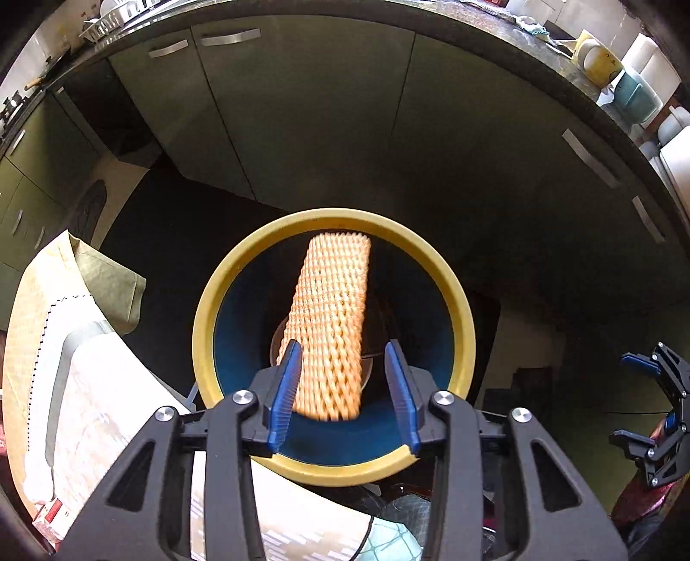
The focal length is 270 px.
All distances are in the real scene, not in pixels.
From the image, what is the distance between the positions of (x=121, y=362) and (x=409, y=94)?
1.553 feet

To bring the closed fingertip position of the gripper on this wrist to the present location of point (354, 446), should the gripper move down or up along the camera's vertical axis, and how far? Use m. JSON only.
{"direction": "down", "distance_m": 0.106}

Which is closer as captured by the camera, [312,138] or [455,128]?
[455,128]

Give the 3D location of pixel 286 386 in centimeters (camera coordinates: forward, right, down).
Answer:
(9.2, -2.1, 3.8)

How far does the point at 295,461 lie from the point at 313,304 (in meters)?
0.12

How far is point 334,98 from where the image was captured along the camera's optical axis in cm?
37.2

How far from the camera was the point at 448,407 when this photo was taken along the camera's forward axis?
70mm

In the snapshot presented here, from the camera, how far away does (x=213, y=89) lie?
0.41 metres

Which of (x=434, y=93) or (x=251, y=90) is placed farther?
(x=251, y=90)

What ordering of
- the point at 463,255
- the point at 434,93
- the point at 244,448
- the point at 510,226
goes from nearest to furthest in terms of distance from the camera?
the point at 244,448, the point at 434,93, the point at 510,226, the point at 463,255

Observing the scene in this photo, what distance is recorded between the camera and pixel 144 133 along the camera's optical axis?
65.5cm

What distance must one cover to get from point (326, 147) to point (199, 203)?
2.259ft

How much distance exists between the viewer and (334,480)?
15.7 cm

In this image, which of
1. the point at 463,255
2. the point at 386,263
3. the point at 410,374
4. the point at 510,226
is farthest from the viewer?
the point at 463,255

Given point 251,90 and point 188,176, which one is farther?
point 188,176

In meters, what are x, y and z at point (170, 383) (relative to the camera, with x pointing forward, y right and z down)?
(0.743, -0.609, 0.355)

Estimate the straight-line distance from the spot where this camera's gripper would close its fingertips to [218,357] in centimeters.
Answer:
12.6

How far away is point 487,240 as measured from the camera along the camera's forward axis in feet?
1.84

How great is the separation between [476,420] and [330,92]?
47.3cm

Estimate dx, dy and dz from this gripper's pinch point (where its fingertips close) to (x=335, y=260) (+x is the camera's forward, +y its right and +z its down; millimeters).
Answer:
(79, -5, -52)

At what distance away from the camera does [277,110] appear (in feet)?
1.45

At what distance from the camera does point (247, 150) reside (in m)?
0.61

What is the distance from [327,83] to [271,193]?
0.50 m

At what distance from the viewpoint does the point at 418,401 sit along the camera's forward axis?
0.08 m

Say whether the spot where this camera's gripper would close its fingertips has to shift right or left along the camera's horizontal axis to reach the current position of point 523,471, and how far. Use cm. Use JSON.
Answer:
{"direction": "right", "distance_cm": 4.5}

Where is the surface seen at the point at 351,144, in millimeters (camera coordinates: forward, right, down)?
(471, 17, -272)

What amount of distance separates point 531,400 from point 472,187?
0.87 meters
